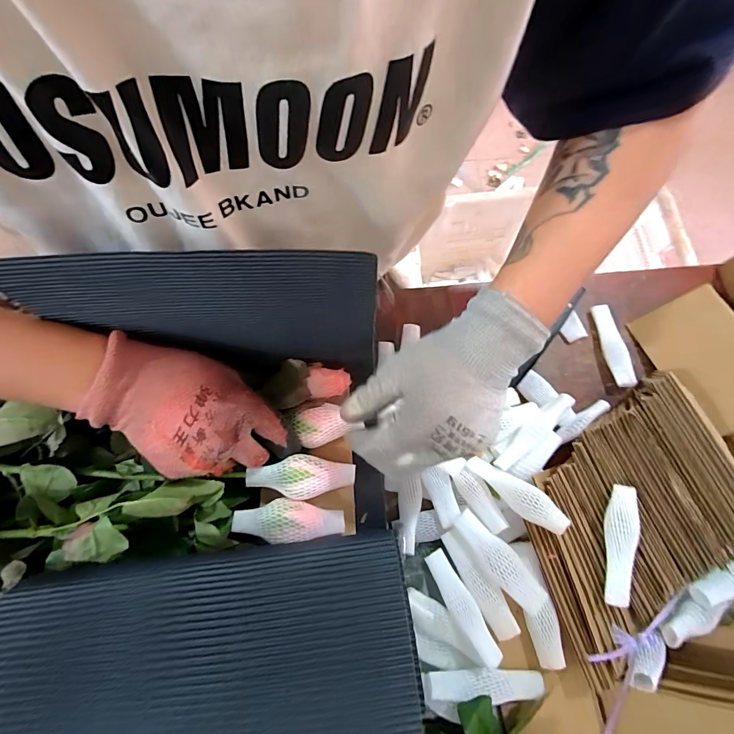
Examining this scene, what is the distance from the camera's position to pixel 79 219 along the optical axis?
0.205 m

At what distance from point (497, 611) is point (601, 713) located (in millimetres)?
126

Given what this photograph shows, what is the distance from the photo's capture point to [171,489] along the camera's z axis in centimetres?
27.6

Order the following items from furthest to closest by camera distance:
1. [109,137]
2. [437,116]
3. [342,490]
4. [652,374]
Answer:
[652,374]
[342,490]
[437,116]
[109,137]

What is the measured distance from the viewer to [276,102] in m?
0.159

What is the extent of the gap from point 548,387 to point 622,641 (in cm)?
21.8

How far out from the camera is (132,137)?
15.6cm

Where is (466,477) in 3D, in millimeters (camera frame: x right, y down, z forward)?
(91, 101, 358)

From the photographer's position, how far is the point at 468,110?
0.662 ft

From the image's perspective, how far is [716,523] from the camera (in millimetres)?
326

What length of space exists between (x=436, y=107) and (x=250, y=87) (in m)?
0.094

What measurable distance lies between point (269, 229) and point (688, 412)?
0.384 metres

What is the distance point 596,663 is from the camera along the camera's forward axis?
0.313 m

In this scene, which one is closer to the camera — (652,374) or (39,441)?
(39,441)

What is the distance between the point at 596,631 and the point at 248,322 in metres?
0.368

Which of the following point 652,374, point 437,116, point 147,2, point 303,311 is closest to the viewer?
point 147,2

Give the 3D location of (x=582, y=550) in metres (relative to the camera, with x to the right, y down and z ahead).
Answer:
(0.180, 0.154, 0.328)

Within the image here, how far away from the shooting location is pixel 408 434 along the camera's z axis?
0.790 feet

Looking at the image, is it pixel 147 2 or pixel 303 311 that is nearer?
pixel 147 2

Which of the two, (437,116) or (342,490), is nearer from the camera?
(437,116)

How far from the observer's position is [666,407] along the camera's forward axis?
35.4cm

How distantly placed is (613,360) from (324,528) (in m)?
0.348

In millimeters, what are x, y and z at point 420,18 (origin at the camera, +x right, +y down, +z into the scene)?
(20, -131, 147)
